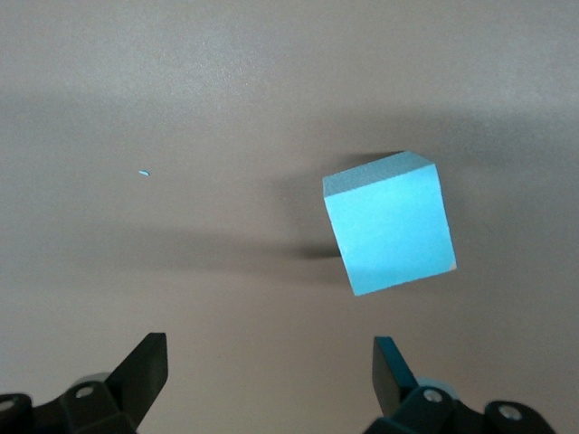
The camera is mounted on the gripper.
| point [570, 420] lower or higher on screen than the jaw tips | lower |
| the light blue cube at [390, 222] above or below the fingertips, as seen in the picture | above |
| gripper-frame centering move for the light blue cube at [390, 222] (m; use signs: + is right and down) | [+0.06, -0.06] |
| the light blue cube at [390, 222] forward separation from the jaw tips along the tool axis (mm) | 26 |
